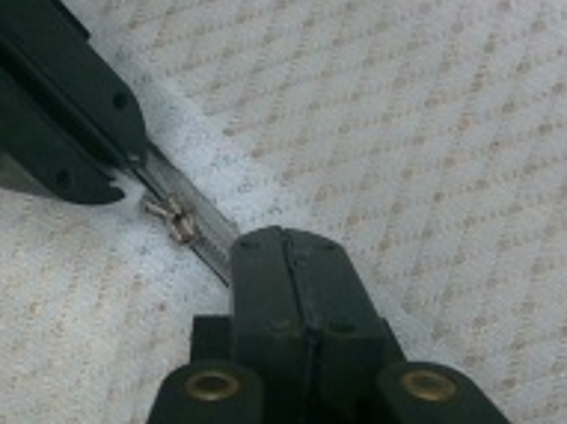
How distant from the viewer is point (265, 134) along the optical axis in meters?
0.12

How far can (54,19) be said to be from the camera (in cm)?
9.3

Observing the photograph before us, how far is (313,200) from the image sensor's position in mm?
114

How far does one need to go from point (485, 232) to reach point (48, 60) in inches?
2.94

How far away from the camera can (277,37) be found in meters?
0.12

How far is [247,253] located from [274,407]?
24 mm

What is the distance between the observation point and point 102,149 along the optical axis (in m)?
0.10

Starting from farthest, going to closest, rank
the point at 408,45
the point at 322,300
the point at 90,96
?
the point at 408,45, the point at 90,96, the point at 322,300

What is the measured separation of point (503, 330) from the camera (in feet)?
0.35

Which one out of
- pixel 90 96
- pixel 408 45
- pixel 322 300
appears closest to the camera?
pixel 322 300

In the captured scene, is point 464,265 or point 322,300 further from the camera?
point 464,265

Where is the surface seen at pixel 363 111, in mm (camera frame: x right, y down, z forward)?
(14, -18, 118)

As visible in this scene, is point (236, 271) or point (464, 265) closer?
point (236, 271)

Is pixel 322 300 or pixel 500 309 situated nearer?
pixel 322 300

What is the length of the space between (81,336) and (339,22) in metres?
0.07

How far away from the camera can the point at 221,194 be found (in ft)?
0.38

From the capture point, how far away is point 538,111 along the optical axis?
115 mm

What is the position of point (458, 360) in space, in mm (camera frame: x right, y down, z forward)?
(28, 24, 106)

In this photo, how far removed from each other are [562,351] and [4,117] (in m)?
0.09

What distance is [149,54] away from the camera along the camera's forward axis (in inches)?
4.85

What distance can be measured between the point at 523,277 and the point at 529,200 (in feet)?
0.04

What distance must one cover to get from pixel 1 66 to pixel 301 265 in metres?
0.05

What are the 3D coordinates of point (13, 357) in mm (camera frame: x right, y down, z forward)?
(-48, 26, 110)
